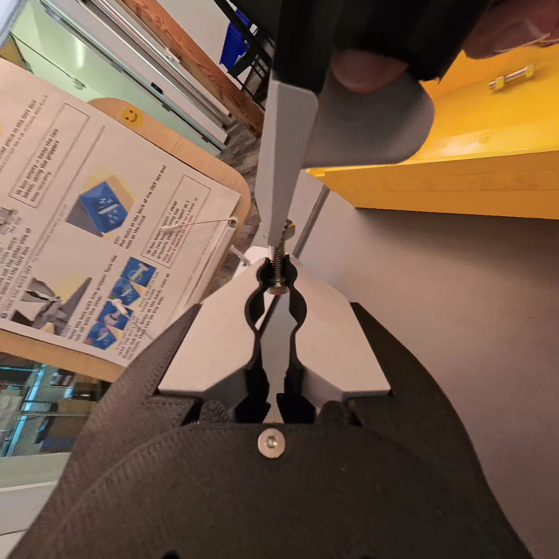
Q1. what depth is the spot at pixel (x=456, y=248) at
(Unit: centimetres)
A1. approx. 24.8 cm

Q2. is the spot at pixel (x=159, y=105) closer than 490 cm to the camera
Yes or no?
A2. yes

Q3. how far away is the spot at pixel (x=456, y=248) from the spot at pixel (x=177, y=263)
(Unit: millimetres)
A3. approx. 339 mm

